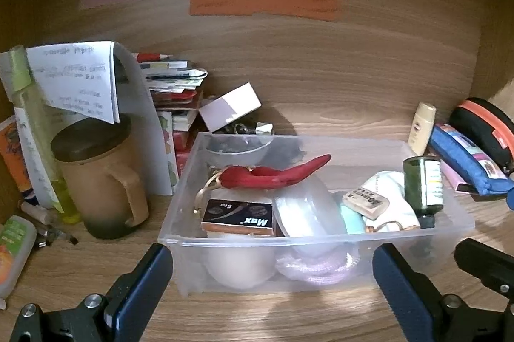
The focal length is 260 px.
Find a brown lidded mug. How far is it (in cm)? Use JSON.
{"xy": [103, 176], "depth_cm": 19.0}
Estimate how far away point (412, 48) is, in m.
0.341
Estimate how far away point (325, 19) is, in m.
0.310
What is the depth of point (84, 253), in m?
0.212
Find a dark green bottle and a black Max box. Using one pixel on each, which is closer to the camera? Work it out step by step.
Dark green bottle: pixel (424, 187), depth: about 20.6 cm
Black Max box: pixel (239, 221), depth: about 16.6 cm
Comparison: 16.6 < 20.6
Answer: black Max box
